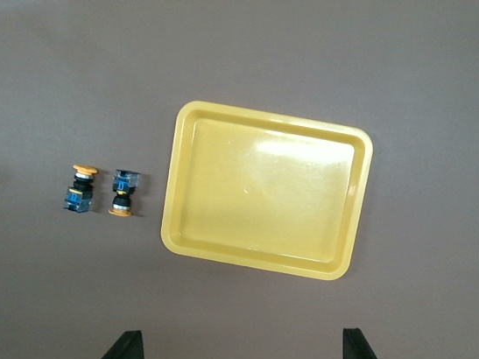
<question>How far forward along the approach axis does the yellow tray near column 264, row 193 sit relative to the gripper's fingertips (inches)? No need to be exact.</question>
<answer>Roughly 18 in.</answer>
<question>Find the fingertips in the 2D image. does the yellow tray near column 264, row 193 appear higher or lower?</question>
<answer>Higher.</answer>
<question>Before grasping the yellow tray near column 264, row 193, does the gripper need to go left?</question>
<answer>no</answer>
